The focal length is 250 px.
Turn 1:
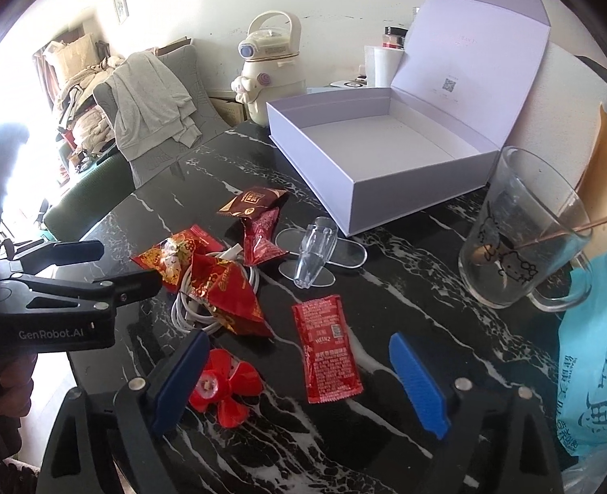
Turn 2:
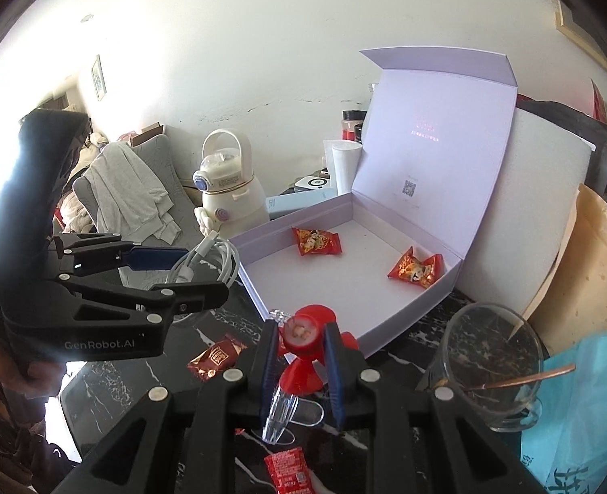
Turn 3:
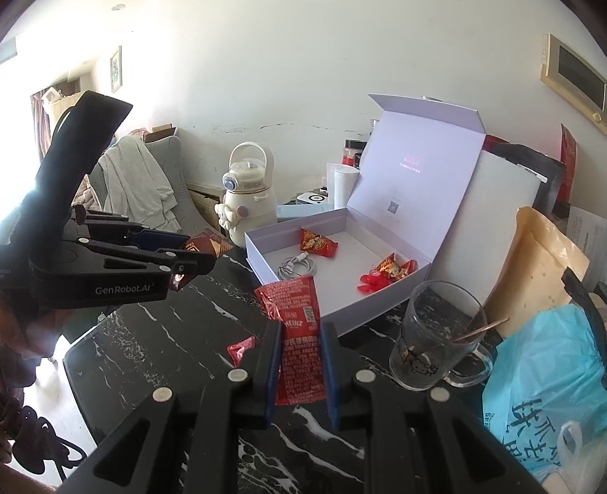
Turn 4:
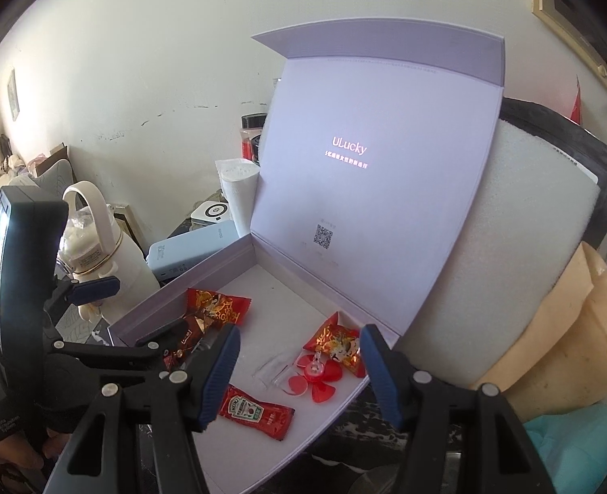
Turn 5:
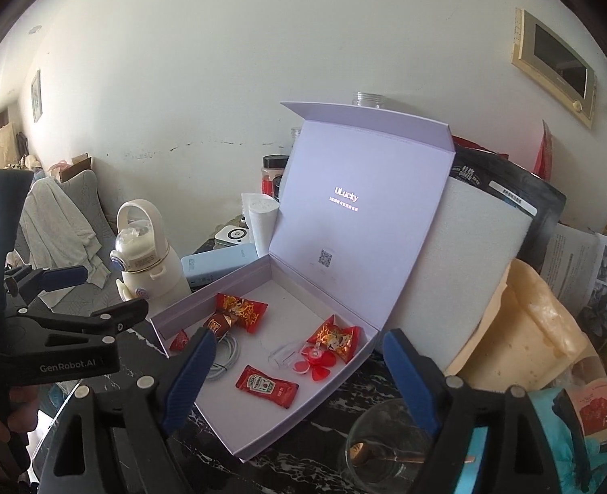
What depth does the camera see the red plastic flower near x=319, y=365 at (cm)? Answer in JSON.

{"result_cm": 29.2}

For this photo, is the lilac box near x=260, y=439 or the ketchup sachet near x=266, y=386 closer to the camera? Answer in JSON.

{"result": "lilac box"}

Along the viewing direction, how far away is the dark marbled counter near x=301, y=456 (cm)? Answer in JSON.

{"result_cm": 20.3}

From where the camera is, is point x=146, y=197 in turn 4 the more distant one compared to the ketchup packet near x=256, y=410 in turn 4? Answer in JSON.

{"result": true}

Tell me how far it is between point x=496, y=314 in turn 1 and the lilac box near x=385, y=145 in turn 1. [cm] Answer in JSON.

{"result_cm": 25.2}

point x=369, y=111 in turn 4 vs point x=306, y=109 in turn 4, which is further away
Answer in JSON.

{"result": "point x=306, y=109 in turn 4"}

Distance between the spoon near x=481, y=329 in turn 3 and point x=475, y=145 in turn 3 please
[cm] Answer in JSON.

{"result_cm": 26.6}

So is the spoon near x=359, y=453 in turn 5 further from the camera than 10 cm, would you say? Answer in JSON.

{"result": true}

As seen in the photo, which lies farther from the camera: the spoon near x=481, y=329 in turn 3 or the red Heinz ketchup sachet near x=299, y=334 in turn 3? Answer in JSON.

{"result": "spoon"}

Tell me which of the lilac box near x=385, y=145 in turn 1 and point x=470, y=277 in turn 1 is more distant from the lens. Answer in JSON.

{"result": "lilac box near x=385, y=145 in turn 1"}

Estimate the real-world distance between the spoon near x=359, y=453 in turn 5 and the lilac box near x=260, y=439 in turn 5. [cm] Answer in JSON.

{"result_cm": 10.1}

